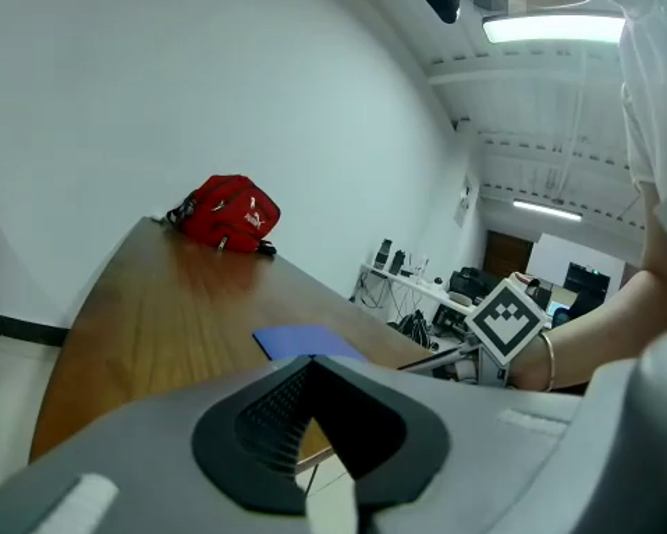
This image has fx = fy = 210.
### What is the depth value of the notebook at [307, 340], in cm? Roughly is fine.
About 32 centimeters.

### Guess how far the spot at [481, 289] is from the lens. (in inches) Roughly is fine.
Looks like 118 inches.

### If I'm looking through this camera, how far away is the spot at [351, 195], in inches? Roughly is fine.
Roughly 55 inches from the viewpoint.

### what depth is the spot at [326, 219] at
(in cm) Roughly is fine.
133 centimeters from the camera.

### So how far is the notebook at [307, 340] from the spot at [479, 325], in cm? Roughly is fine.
Estimated: 24 centimeters.

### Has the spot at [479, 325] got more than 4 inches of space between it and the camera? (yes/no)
yes

